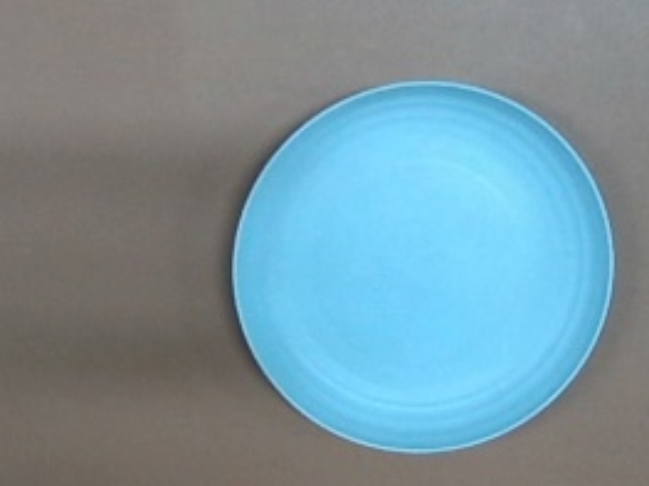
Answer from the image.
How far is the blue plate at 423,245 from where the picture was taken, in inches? 20.4 in
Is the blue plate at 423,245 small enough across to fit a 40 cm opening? yep
